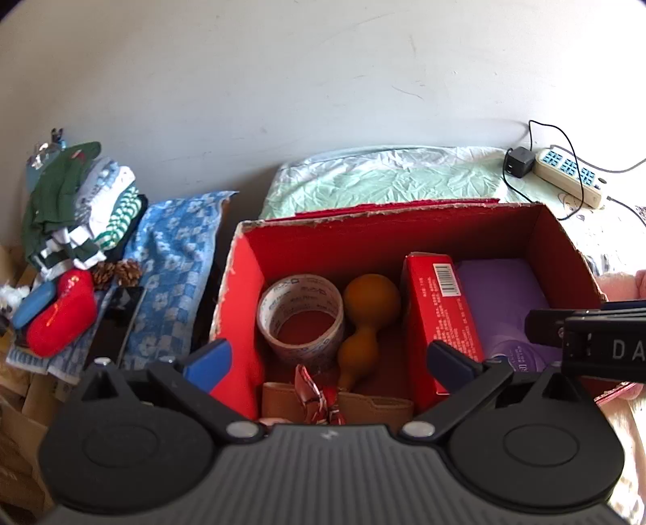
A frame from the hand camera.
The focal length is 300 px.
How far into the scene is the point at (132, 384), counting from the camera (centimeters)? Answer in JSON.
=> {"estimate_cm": 7.5}
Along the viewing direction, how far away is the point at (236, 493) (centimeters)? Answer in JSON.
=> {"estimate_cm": 3.9}
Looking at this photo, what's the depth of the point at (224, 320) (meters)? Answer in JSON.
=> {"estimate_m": 0.198}
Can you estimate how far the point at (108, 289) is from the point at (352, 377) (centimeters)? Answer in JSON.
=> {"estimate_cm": 44.6}
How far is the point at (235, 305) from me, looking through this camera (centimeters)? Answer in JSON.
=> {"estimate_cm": 22.1}
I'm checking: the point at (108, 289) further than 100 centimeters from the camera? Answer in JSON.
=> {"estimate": false}
